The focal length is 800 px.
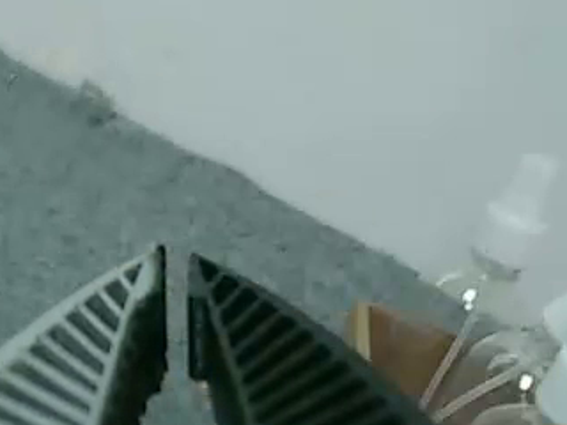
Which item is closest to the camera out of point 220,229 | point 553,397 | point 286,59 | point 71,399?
point 71,399

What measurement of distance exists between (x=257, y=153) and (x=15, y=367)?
0.418 metres

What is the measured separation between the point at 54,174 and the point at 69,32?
199 mm

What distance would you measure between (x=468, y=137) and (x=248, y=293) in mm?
375

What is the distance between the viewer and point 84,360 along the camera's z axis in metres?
0.103

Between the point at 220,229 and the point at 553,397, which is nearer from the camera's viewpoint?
the point at 553,397

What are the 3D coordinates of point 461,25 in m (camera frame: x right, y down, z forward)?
(0.101, -0.106, 0.450)

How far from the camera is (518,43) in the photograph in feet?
1.462

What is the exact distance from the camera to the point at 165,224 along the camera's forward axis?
13.92 inches

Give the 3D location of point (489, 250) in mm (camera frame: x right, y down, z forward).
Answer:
(73, 13, 290)

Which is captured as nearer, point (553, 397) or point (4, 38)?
point (553, 397)

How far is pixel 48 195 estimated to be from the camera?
0.337 m

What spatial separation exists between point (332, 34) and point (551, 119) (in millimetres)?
135

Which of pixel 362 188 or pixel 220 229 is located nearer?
pixel 220 229

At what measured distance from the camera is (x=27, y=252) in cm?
30.7

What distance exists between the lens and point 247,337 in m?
0.114

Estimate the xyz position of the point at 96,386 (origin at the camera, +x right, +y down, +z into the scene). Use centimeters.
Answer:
(-2.3, 2.1, 9.9)

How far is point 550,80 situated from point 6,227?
303 mm

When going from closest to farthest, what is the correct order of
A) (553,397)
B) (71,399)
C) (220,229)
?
(71,399) < (553,397) < (220,229)

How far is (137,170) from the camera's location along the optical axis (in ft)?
1.234

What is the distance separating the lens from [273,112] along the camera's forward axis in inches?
19.71

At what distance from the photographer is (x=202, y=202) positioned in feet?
1.234

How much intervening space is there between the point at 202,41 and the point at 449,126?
6.31 inches
